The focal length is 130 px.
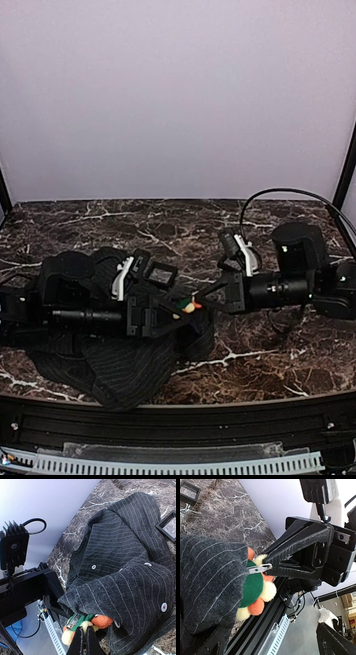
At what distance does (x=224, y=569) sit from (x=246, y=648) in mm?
266

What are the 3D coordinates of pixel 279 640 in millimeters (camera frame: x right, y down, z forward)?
(38, 239, 362)

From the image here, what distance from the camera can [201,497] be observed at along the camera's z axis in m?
0.316

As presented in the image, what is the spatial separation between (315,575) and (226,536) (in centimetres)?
29.8

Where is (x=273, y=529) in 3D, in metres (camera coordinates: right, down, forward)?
(0.029, -0.202, 0.665)

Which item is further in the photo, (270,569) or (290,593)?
(290,593)

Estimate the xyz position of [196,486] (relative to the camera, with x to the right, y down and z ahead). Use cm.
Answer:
(-21.8, -24.5, 28.4)

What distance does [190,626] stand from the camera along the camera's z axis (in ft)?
0.228

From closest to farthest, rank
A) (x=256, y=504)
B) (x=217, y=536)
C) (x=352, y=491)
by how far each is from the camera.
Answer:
(x=217, y=536)
(x=352, y=491)
(x=256, y=504)

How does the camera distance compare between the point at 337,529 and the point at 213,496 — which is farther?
the point at 213,496

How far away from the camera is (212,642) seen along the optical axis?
0.220 ft

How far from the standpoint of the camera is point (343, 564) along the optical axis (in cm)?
12.7

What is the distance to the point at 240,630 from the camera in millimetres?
274

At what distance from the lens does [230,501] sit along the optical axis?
0.430 meters

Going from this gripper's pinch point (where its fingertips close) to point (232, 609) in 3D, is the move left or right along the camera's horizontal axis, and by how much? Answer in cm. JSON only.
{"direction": "left", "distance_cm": 2.5}

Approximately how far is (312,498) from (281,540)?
0.062 metres

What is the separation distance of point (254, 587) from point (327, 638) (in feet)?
0.230

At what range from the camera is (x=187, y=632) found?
0.069m

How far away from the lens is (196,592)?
76 mm

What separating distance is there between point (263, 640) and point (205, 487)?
0.472m

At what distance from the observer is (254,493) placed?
0.626m

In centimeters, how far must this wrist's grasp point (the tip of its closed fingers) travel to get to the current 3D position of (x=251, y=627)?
24.1

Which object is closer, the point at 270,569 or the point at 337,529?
the point at 270,569

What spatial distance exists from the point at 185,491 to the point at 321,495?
36.8 cm

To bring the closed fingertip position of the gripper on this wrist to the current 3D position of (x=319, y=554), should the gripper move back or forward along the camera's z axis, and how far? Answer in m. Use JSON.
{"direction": "forward", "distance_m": 0.043}

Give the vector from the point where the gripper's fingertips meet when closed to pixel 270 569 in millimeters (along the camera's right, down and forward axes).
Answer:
(1, -51, 17)

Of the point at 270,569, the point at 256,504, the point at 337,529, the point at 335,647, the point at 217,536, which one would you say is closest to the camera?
the point at 335,647
